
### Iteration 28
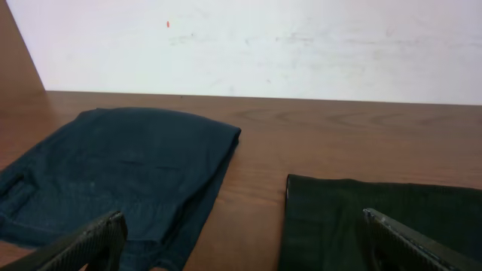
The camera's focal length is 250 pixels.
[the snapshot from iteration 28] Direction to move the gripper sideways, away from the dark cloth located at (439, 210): left.

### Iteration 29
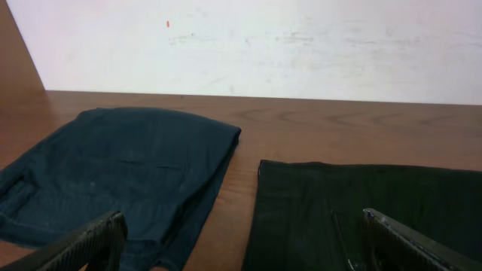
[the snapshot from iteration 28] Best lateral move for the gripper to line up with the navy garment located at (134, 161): left.
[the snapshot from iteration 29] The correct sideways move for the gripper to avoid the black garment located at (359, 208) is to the left.
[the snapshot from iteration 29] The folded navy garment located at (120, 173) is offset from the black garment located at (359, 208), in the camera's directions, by 0.293 meters to the left, 0.044 meters up and 0.002 meters back.
